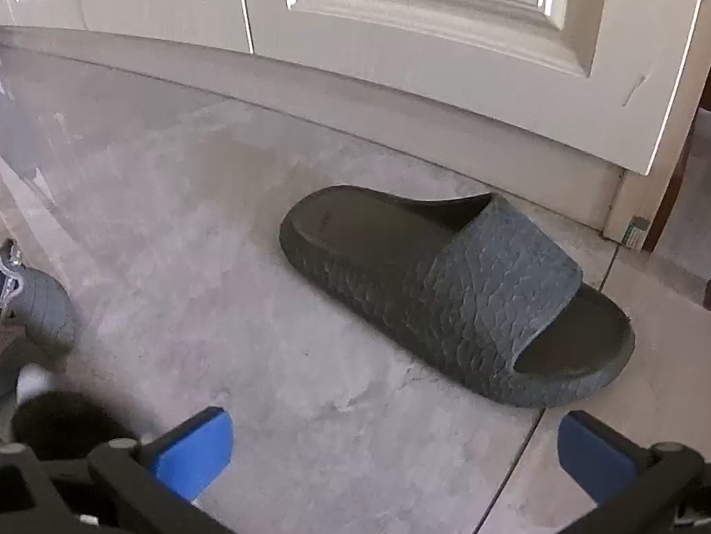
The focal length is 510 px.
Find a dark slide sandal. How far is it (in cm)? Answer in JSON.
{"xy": [461, 282], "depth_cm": 31.1}
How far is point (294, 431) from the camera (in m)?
0.30
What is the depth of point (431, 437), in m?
0.29
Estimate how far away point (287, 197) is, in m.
0.45
